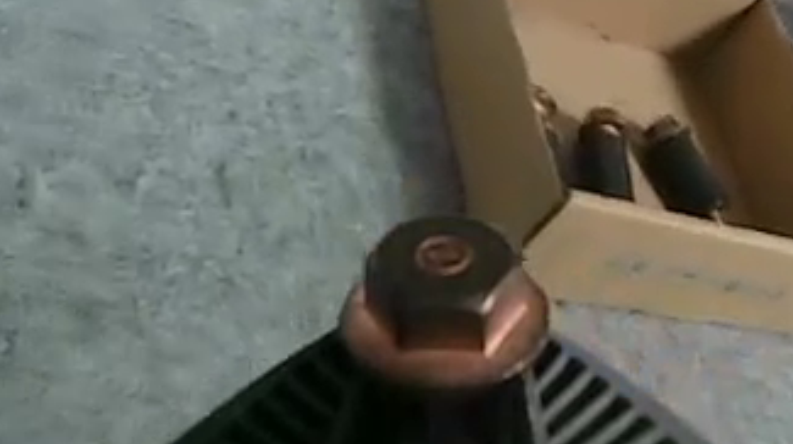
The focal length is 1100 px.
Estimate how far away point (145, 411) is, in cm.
27.4
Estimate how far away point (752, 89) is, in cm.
48.6
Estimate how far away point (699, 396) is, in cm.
38.5
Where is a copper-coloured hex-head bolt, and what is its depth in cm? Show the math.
Position in the image: (447, 315)
Opposite edges: (347, 303), (547, 303)
Apparent span = 547 − 347 = 200 px
Real span ≈ 2.2 cm
Depth = focal length × real span / apparent span = 1100 × 2.2 / 200 = 12.1 cm
